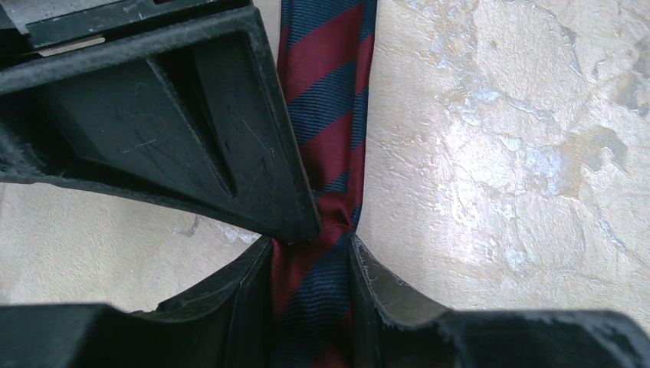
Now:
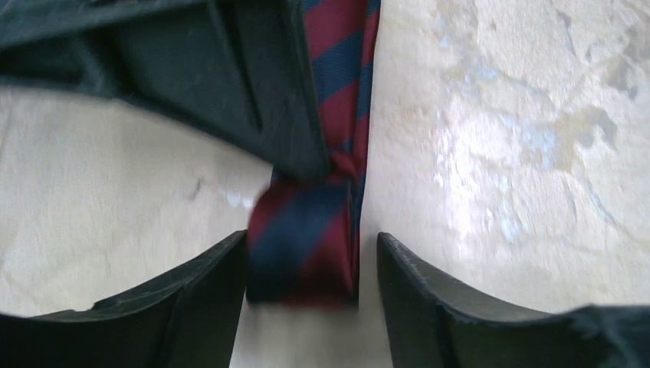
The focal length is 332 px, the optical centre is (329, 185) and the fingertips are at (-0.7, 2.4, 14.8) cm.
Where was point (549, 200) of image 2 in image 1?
[556, 227]
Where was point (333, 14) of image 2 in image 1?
[322, 43]
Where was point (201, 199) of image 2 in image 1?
[199, 235]
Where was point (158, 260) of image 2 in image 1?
[158, 294]
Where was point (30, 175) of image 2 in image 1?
[31, 214]
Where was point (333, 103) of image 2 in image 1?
[326, 136]
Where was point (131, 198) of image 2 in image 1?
[130, 235]
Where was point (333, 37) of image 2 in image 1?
[323, 67]
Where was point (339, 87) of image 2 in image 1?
[332, 119]
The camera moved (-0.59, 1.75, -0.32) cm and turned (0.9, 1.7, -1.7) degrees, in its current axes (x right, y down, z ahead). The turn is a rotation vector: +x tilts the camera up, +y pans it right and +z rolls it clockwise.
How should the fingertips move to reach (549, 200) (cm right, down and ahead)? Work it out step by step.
In image 1: (556, 227)
Lens distortion: small
With the camera's turn undone = (556, 227) rotated by (-0.9, -1.7, 1.7) degrees = (541, 238)
Shift in y = 238 - 200 = 38 px
Pixels from centre = 238 - 185 = 53 px
Depth = (focal length * move down - pixels from centre * move ahead) / shift = (332 * 1.75 - 53 * (-0.32)) / 38 = (581 - (-16.96)) / 38 = 597.96 / 38 = 15.7 cm
Right of the camera ≈ 10.6 cm
Down from the camera ≈ 0.7 cm
Offset = (right, down, depth) - fingertips = (10.6, 0.7, 15.7) - (-0.7, 2.4, 14.8) = (11.3, -1.7, 0.9) cm
Between the fingers? no
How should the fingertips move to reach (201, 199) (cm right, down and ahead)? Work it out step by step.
In image 1: (199, 235)
Lens distortion: small
With the camera's turn undone = (199, 235) rotated by (-0.9, -1.7, 1.7) degrees = (186, 237)
Shift in y = 237 - 199 = 38 px
Pixels from centre = 237 - 185 = 52 px
Depth = (focal length * move down - pixels from centre * move ahead) / shift = (332 * 1.75 - 52 * (-0.32)) / 38 = (581 - (-16.64)) / 38 = 597.64 / 38 = 15.7 cm
Right of the camera = (x - centre x) * depth / focal length = (201 - 329) * 15.7 / 332 = -6.1 cm
Down from the camera = (y - centre y) * depth / focal length = (199 - 185) * 15.7 / 332 = 0.7 cm
Offset = (right, down, depth) - fingertips = (-6.1, 0.7, 15.7) - (-0.7, 2.4, 14.8) = (-5.4, -1.7, 0.9) cm
Between the fingers? no
